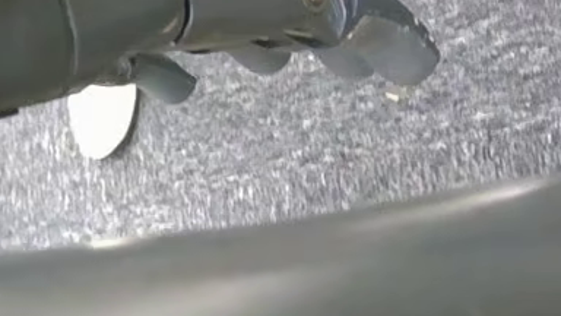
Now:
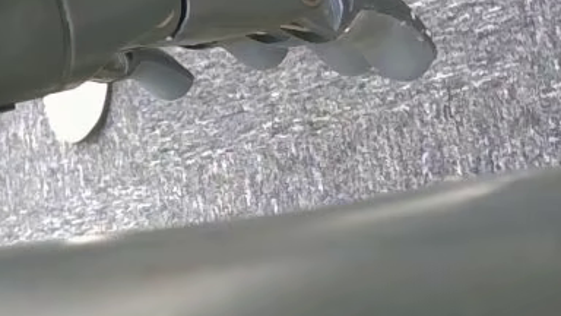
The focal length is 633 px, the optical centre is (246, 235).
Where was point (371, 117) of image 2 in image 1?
[406, 153]
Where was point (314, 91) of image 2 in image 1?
[348, 122]
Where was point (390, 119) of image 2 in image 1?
[426, 156]
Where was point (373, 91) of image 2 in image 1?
[409, 126]
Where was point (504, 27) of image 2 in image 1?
[551, 69]
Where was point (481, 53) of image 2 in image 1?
[525, 95]
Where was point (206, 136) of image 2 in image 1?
[233, 160]
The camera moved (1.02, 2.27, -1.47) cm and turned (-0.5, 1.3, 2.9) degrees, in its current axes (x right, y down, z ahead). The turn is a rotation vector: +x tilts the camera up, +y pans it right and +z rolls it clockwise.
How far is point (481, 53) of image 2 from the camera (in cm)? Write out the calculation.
Match in image 1: (525, 95)
Lens distortion: small
With the camera's turn undone = (525, 95) rotated by (0.5, -1.3, -2.9) degrees = (501, 77)
Parallax in y = 77 - 53 = 24 px
Pixels from centre = 77 - 235 = -158 px
Depth = (focal length * move down - pixels from centre * move ahead) / parallax = (633 * 2.27 - (-158) * (-1.47)) / 24 = (1436.91 - 232.26) / 24 = 1204.65 / 24 = 50.2 cm
